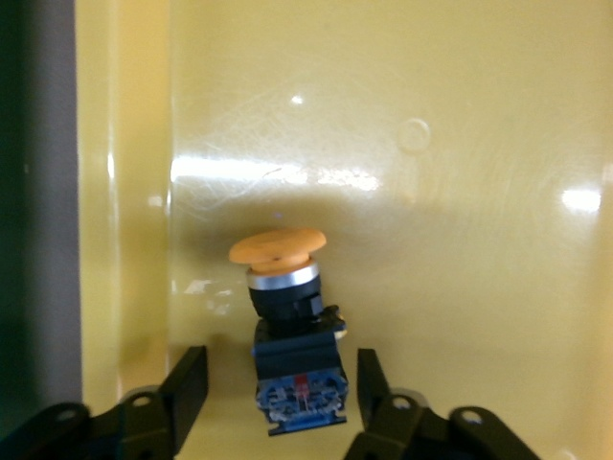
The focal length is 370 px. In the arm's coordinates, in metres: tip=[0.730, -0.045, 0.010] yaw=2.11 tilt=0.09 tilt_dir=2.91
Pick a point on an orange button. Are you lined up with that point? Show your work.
Orange button: pixel (283, 316)
Spot straight below the gripper: (284, 366)
Offset right in the picture ≈ 0.000 m
Offset up in the picture ≈ 0.028 m
Picture right, in the arm's axes = (cos(yaw), sin(yaw)) = (cos(2.11), sin(2.11)) = (-0.513, 0.858)
Picture up, in the arm's axes = (-sin(yaw), cos(yaw)) = (-0.858, -0.513)
Move = offset right × picture right + offset up × picture up = 0.000 × (-0.513, 0.858) + 0.028 × (-0.858, -0.513) = (-0.024, -0.014) m
Goal = tip + move = (0.730, -0.045) + (-0.024, -0.014) = (0.706, -0.059) m
Length of the move = √((-0.024)² + (-0.014)²) = 0.028 m
Lined up (within 0.02 m)? 0.028 ≥ 0.02, so no
